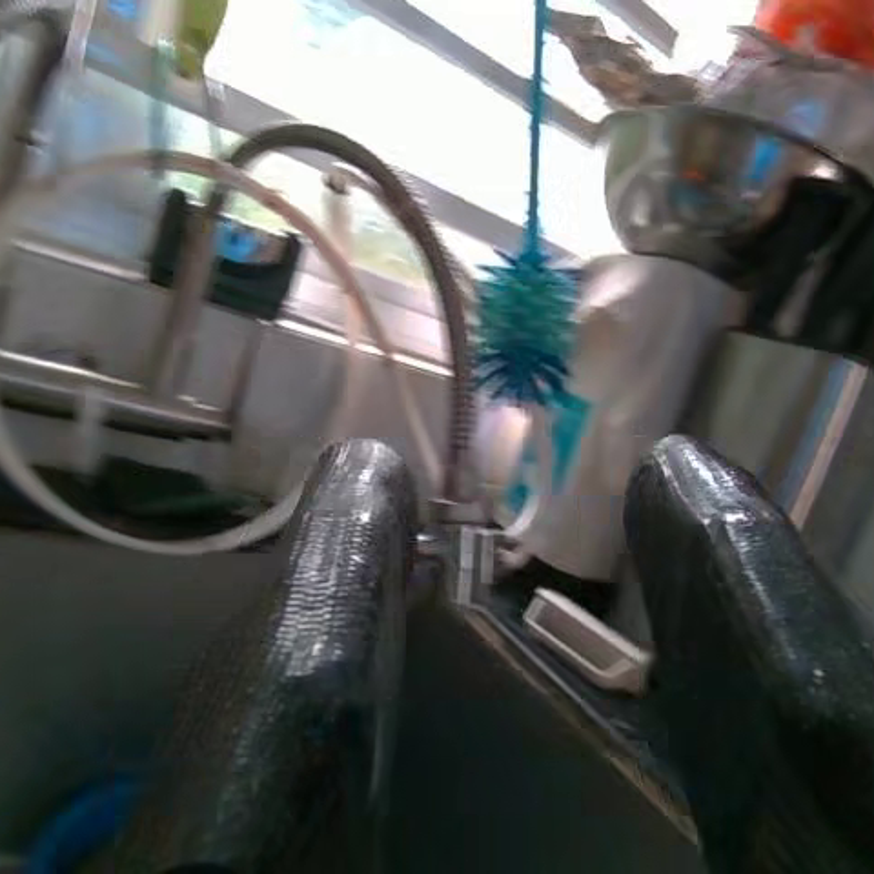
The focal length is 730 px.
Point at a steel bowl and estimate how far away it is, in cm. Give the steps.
Pixel: (692, 168)
Edge pixels: (605, 189), (842, 162)
Size in pixels = sqrt((842 - 605)^2 + (189 - 162)^2) = 239 px
Real size ≈ 15.5 cm
Distance from the camera = focal length * real size / size in pixels = 730 * 15.5 / 239 = 47.3 cm
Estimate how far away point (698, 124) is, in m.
0.46
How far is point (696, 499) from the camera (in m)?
0.08
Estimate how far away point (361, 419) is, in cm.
52.9
